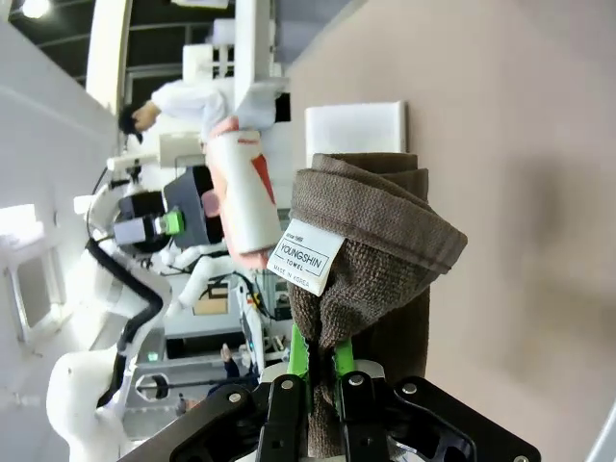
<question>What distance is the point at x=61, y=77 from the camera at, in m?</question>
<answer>It's roughly 2.703 meters from the lens.</answer>
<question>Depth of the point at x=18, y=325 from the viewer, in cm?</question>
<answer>Estimated at 185.7 centimeters.</answer>
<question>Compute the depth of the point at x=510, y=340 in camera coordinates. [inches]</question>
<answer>It's 9.4 inches away.</answer>
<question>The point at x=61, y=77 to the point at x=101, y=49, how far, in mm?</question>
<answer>Somewhere around 1309 millimeters.</answer>
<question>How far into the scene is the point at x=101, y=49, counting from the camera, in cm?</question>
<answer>It's roughly 365.1 centimeters from the lens.</answer>
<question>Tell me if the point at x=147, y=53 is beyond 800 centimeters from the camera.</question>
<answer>No.</answer>
